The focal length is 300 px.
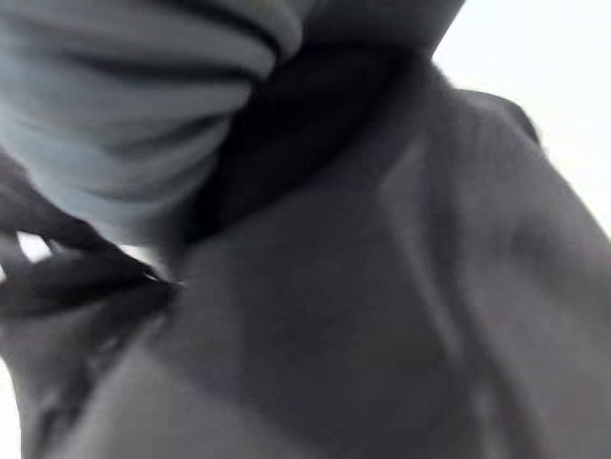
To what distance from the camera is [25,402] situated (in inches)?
3.08

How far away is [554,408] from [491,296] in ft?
0.086

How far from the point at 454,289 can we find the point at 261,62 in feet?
0.213

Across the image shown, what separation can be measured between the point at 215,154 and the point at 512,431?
0.087m

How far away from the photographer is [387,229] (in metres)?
0.068

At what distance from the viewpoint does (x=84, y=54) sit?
0.048 m

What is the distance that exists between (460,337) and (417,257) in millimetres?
19

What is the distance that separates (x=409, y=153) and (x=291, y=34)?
0.038 meters

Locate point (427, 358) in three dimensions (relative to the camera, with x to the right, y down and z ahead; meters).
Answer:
(0.029, 0.025, 0.064)

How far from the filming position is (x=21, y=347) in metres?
0.083

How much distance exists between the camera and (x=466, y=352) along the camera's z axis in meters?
0.067

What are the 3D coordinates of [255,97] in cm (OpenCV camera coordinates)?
(-0.8, -3.1, 6.4)

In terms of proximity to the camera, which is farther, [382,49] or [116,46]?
[382,49]

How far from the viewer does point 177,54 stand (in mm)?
52

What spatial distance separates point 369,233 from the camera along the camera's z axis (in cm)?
6.6

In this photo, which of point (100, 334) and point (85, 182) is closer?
point (85, 182)

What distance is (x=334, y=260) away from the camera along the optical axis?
6.2cm

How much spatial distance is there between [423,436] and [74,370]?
0.083 meters

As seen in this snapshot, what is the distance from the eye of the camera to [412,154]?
75 mm

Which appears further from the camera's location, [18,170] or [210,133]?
[18,170]

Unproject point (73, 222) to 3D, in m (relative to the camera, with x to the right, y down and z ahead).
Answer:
(-0.066, -0.006, 0.091)
